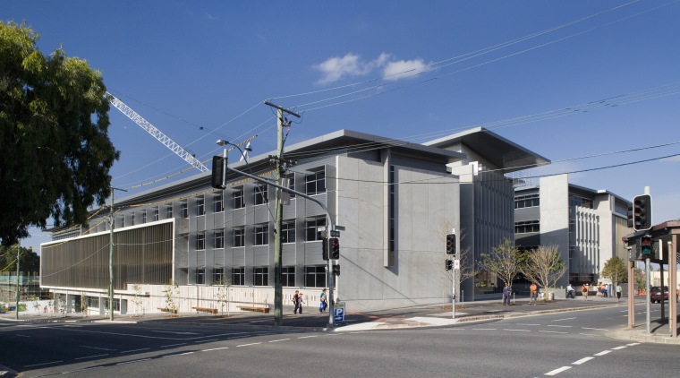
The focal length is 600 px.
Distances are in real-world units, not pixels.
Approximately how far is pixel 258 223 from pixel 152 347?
2919 centimetres

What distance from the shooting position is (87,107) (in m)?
17.8

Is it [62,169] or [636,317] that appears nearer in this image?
[62,169]

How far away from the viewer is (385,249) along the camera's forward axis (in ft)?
139

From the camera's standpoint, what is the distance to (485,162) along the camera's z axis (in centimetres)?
6106

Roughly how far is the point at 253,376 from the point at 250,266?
37575 millimetres

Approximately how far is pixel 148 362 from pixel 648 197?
15.3 metres

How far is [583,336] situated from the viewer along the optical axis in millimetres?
19734

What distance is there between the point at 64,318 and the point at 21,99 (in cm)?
5356

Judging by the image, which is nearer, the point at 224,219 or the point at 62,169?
the point at 62,169

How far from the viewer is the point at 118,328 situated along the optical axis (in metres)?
32.0

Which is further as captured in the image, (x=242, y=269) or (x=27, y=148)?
(x=242, y=269)

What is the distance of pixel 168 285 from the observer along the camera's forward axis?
58312mm

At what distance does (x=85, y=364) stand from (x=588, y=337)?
15171mm

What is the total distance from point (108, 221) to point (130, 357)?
62.6m

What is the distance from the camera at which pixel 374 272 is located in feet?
137

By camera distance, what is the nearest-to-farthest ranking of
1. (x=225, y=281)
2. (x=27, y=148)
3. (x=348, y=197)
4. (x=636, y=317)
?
(x=27, y=148), (x=636, y=317), (x=348, y=197), (x=225, y=281)

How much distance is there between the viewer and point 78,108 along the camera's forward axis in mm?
17266

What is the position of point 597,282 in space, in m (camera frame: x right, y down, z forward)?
(34.00, 12.36, 79.38)

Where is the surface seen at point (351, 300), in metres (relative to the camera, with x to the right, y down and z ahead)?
(0.75, 7.46, 40.22)

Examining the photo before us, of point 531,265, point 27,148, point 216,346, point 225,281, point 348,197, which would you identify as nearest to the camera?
point 27,148

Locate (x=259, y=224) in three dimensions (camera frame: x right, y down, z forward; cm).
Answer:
(-659, 288, 4888)

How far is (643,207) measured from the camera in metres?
18.3
